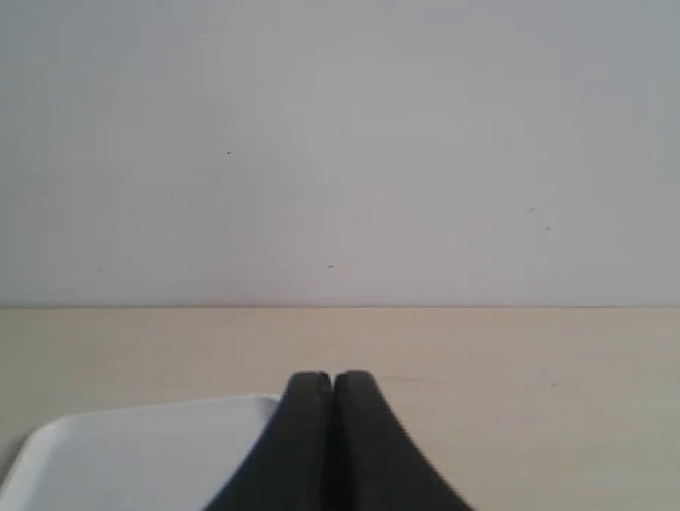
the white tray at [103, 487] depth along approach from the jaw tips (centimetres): 29
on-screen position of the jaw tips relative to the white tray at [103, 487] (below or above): above
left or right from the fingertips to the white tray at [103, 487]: left
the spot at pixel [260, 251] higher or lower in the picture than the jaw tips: higher
